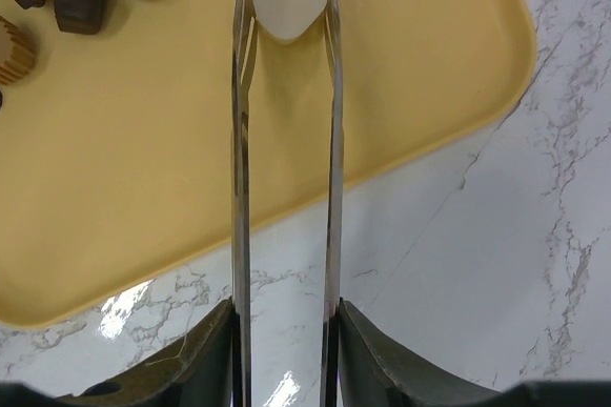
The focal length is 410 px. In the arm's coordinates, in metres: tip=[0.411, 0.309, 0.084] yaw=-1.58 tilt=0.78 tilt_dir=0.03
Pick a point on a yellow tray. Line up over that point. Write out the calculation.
Yellow tray: at (93, 186)
Spot straight below the gripper: (291, 282)
Offset right in the picture: about -0.103 m
Offset up in the picture: about 0.051 m
Picture right, in the arm's axes = (cos(yaw), sin(yaw)) = (cos(-1.58), sin(-1.58)) = (-0.009, -1.000)
Picture up, in the arm's axes = (-sin(yaw), cos(yaw)) = (1.000, -0.009)
Move = offset right * picture right + offset up * picture up = -0.103 * (-0.009, -1.000) + 0.051 * (1.000, -0.009) = (0.052, 0.103) m
New position = tip + move = (0.411, 0.309) + (0.052, 0.103) = (0.463, 0.412) m
Length of the move = sqrt(0.052^2 + 0.103^2) = 0.115 m
Lined up to begin with (within 0.02 m)? 0.115 >= 0.02, so no
